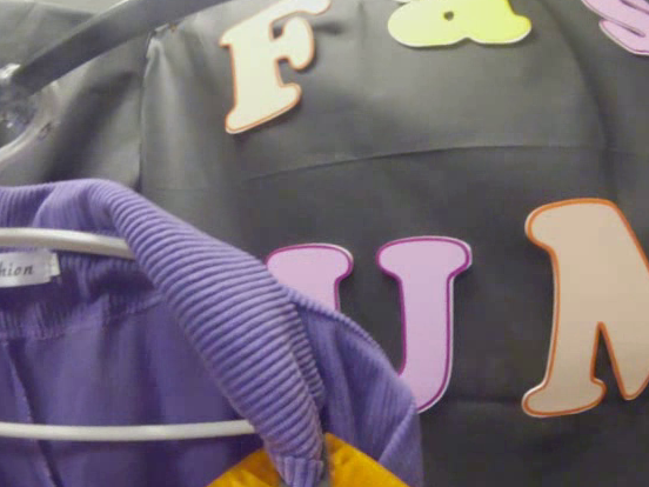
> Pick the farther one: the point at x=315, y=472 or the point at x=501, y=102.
The point at x=501, y=102
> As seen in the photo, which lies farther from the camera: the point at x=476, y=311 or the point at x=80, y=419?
The point at x=476, y=311
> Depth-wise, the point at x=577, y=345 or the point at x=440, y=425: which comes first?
The point at x=577, y=345
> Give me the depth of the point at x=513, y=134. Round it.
0.43m
